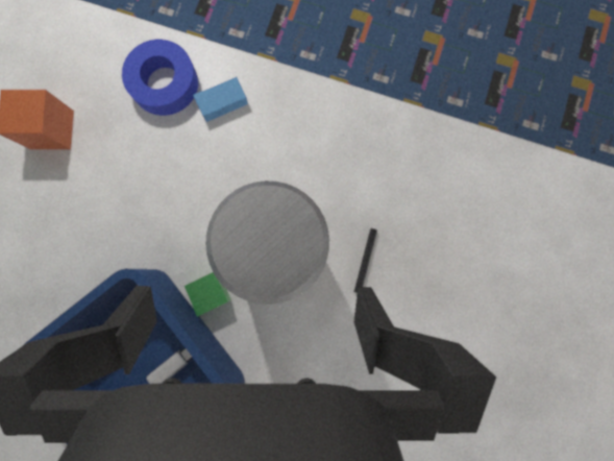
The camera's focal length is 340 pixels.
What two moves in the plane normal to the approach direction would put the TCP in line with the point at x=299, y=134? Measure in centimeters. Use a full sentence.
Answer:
Aligning the claw with the point at x=299, y=134 in the gripper's frame takes 2.8 cm to the right and 3.8 cm up.
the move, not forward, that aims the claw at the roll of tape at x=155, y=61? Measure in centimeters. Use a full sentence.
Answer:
For a straight-on approach to the roll of tape, shift the end effector 10.6 cm to the left and 10.1 cm up.
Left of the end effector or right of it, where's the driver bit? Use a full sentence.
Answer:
For alignment with the driver bit, the direction of travel is right.
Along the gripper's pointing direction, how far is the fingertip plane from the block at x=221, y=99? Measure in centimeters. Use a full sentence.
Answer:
The gripper's remaining advance to be level with the block at x=221, y=99 is 21.8 cm.
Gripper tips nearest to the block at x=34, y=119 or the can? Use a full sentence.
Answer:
Between the block at x=34, y=119 and the can, the end effector is closest to the can.
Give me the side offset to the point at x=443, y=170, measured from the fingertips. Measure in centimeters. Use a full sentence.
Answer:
Centering the tool tip on the point at x=443, y=170 calls for a sideways translation of 16.1 cm to the right.
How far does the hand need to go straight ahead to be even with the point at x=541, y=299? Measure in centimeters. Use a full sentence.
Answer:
The forward offset of the point at x=541, y=299 from the gripper's fingertips along the tool axis is 13.1 cm.
